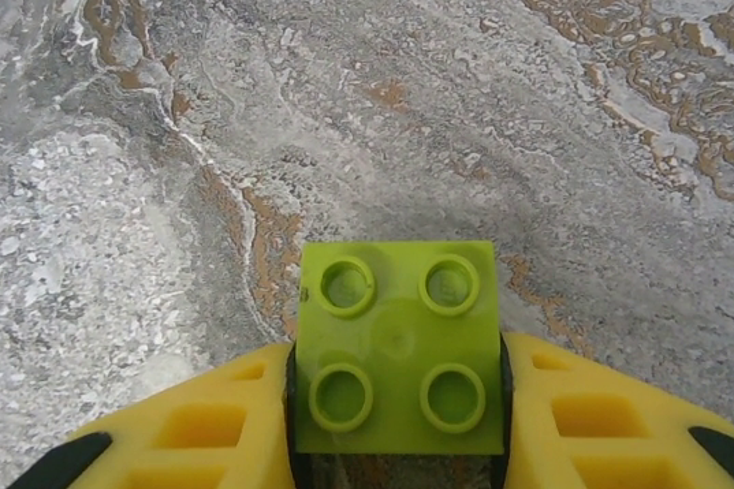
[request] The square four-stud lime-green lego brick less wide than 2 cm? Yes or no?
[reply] no
